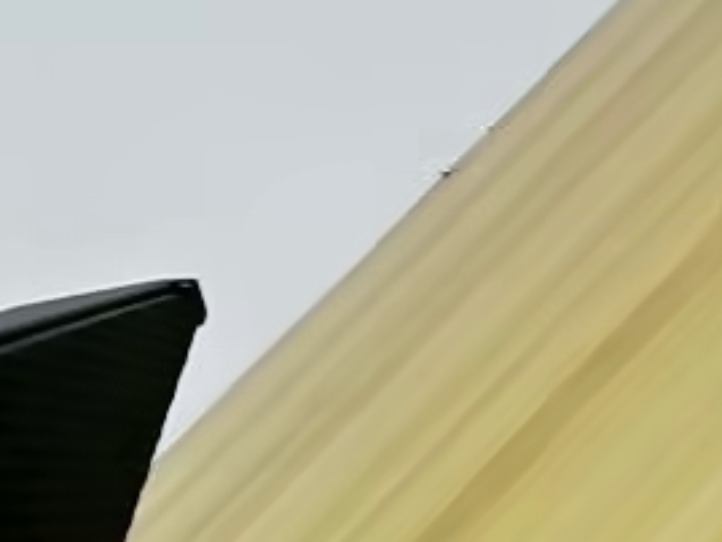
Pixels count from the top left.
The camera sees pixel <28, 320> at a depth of 0.077 m.
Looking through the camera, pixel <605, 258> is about 0.410 m away.
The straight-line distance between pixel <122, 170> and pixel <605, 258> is 0.460 m.
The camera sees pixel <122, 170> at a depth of 0.735 m.
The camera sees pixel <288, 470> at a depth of 0.553 m.
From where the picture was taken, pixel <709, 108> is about 0.434 m away.
